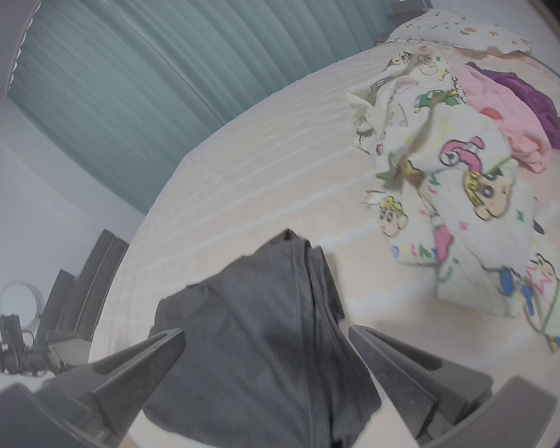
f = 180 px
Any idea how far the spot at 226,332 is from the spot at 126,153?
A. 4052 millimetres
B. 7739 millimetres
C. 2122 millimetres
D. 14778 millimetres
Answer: C
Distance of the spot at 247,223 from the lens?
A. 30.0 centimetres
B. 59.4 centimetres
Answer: A
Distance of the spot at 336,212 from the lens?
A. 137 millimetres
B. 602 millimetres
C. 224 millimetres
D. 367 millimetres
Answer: C
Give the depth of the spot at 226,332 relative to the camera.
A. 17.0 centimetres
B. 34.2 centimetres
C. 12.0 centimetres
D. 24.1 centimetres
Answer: A
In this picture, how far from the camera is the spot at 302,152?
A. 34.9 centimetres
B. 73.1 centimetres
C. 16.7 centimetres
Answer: A
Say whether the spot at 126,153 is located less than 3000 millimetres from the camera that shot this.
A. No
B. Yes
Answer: B
